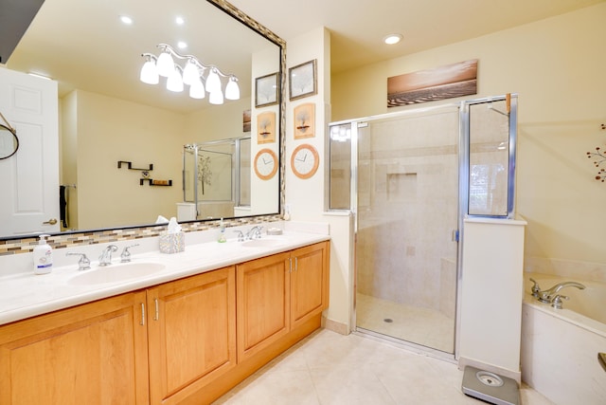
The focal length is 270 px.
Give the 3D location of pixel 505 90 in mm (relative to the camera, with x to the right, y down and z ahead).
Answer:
(1898, -1049, 2490)

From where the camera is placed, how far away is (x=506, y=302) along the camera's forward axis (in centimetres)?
178

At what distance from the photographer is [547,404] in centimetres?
159

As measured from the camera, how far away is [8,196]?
127 centimetres

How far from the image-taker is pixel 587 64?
86.7 inches

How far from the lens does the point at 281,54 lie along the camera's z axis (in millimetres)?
2666

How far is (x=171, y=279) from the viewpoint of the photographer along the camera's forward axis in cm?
125

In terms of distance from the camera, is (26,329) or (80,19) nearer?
(26,329)

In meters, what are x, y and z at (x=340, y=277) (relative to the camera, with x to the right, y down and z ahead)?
(0.34, 0.69, 2.44)

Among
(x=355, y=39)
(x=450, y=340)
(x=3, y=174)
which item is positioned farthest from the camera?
(x=355, y=39)

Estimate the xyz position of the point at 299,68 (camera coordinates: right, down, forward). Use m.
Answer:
(-0.03, -1.31, 2.59)

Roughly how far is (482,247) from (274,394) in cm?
170

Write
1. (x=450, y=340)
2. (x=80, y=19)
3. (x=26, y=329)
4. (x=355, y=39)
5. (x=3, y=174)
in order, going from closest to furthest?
(x=26, y=329)
(x=3, y=174)
(x=80, y=19)
(x=450, y=340)
(x=355, y=39)

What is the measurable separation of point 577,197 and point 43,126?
3805mm

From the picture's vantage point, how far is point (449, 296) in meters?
2.43

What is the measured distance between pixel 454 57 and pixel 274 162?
2134mm

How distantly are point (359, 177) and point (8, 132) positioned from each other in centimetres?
234

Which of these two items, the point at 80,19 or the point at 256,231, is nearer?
the point at 80,19

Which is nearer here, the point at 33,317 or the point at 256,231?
the point at 33,317

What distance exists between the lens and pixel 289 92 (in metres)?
2.67

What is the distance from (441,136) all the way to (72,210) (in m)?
2.96

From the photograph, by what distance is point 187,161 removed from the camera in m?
2.03

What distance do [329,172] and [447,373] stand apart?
5.94ft
